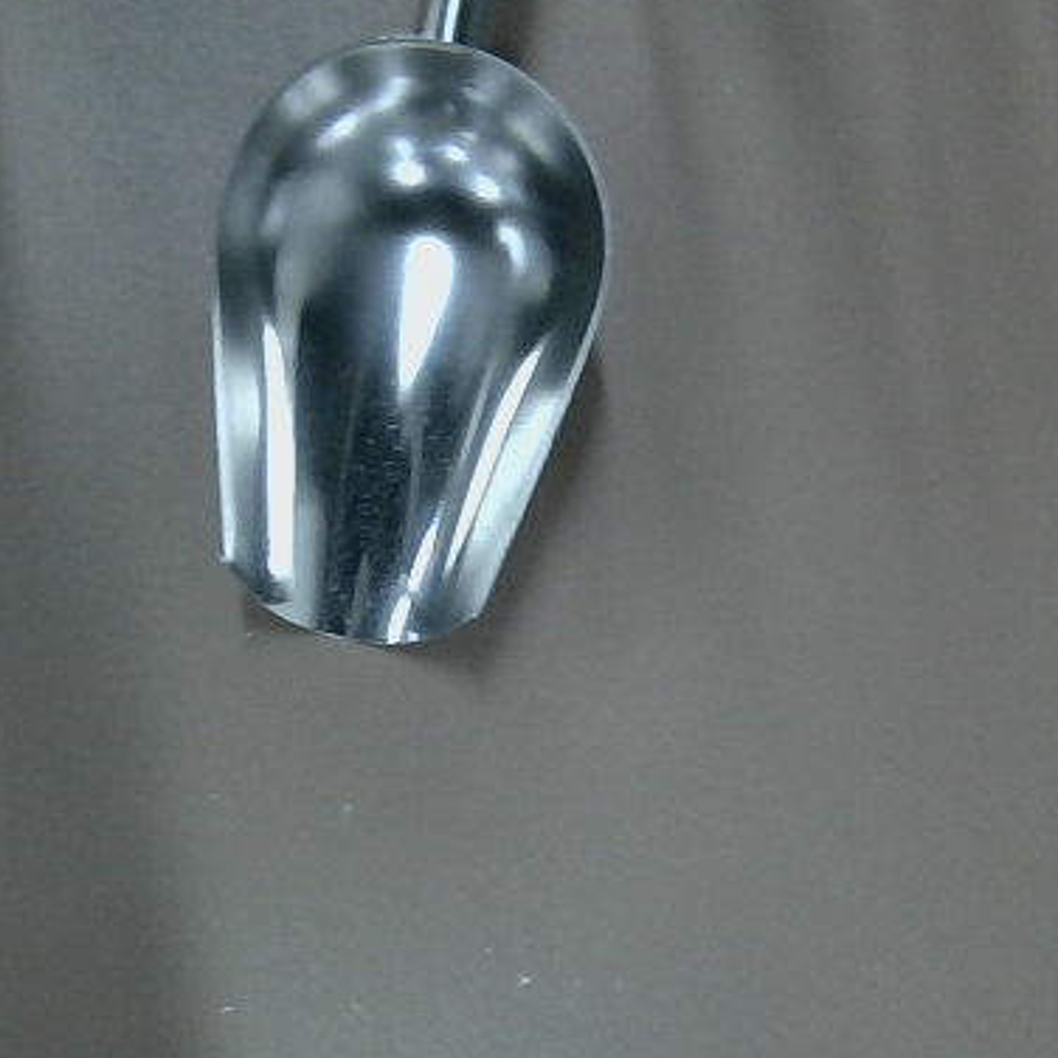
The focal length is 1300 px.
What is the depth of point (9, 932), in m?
0.351
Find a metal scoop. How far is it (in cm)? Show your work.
Pixel: (415, 218)
Opposite edges: (218, 300), (595, 322)
Size in pixels = √((595 − 218)² + (322 − 300)²) = 378 px
Physical size ≈ 9.7 cm
Distance = focal length × physical size ÷ size in pixels = 1300 × 9.7 ÷ 378 = 33.4 cm
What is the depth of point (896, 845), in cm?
36.8
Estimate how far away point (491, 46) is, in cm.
36.6
